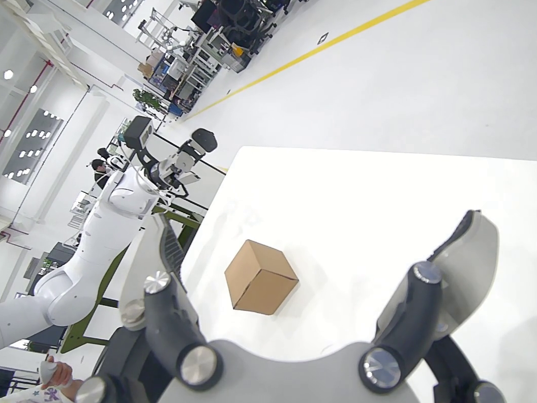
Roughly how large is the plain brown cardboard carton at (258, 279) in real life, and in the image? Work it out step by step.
Actual size ≈ 12.3 cm
Edge pixels: (238, 309), (279, 250)
Size in the image = √((279 - 238)² + (309 - 250)²) = 72 px
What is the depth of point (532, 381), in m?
0.172
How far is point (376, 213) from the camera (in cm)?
35.4
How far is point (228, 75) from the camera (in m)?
4.597
